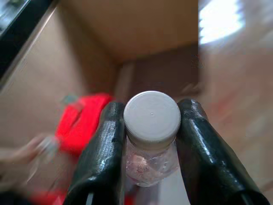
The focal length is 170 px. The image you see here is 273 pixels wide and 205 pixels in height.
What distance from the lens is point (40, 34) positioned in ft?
3.152

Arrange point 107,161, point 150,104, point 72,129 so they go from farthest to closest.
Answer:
1. point 72,129
2. point 150,104
3. point 107,161

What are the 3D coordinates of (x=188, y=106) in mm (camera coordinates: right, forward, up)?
(26, 88, -2)

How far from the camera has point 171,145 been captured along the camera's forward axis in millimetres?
100

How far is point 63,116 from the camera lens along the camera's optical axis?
915mm

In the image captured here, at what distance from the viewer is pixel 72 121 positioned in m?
0.863

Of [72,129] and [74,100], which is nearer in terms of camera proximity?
[72,129]

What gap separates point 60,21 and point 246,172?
4.112 feet

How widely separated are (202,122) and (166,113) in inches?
0.70

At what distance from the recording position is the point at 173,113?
83 millimetres

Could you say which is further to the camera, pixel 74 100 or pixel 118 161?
pixel 74 100

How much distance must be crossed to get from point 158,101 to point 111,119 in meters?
0.026

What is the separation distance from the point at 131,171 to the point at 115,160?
2.53 inches

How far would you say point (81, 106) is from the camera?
34.65 inches

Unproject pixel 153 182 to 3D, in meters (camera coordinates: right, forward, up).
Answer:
(0.011, 0.121, -0.056)

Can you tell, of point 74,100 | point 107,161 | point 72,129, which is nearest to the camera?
point 107,161

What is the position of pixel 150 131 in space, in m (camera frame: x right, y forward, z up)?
(0.006, 0.080, -0.013)

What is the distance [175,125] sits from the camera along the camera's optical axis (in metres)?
0.080

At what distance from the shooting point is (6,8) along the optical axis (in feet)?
2.932

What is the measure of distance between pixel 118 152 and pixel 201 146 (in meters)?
0.030

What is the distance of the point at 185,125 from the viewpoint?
0.076 m

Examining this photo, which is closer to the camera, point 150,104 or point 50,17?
point 150,104
